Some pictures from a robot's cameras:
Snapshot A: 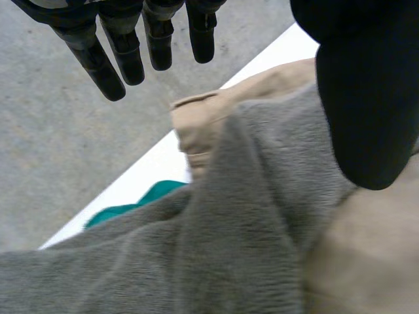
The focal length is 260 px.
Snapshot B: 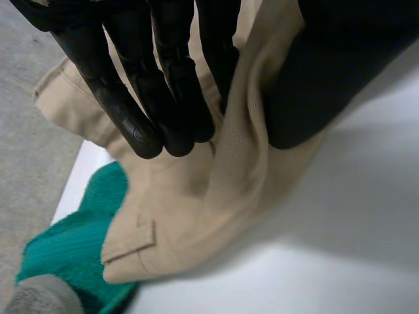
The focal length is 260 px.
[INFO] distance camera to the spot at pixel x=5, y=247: 461 mm.
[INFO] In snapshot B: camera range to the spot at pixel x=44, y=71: 523 mm.
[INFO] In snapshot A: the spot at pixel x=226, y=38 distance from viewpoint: 673 mm.
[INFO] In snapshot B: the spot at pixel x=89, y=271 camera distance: 214 mm.
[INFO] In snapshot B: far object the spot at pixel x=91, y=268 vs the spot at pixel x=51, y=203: The spot at pixel x=51, y=203.
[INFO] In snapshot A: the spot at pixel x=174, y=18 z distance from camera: 596 mm.
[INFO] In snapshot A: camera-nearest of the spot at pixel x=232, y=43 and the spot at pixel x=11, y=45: The spot at pixel x=11, y=45.
